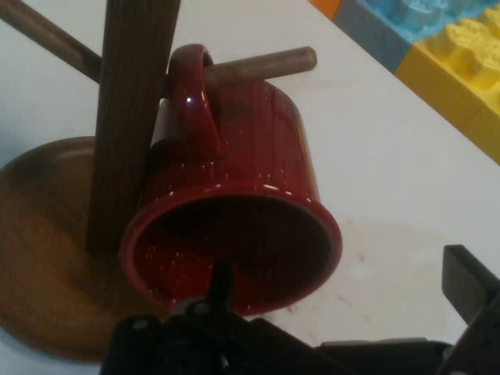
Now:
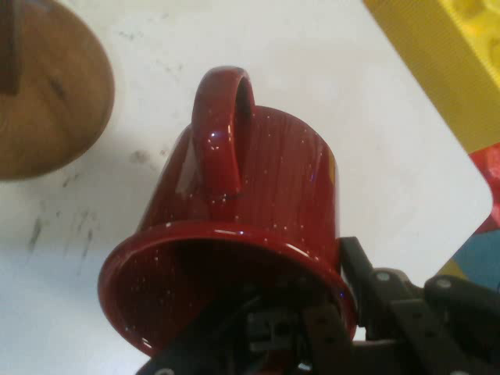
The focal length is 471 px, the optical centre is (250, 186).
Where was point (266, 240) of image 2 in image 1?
moved
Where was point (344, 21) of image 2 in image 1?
[443, 151]
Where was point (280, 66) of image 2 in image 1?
[393, 200]
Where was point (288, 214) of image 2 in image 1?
moved
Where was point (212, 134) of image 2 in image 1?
moved
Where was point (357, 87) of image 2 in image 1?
[481, 215]
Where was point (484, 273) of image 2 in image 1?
out of view
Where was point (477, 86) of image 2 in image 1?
out of view
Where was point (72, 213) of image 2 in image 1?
out of view
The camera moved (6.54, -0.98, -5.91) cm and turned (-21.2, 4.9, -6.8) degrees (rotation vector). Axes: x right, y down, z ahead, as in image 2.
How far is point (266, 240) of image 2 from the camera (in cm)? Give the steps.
Match in image 1: it moved, so can't triangulate
Estimated depth ≈ 13.3 cm
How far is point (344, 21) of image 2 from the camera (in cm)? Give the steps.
Match in image 1: (443, 151)
Lens distortion: small
Without the rotation = (443, 151) rotated by (21.2, -4.9, 6.8) degrees = (426, -10)
Shift in x = 426 - 344 = 82 px
Pixels from centre = 426 - 250 = 176 px
Depth = (focal length * move right - pixels from centre * move ahead) / shift = (471 * 6.54 - 176 * (-5.91)) / 82 = (3080.34 - (-1040.16)) / 82 = 4120.5 / 82 = 50.2 cm
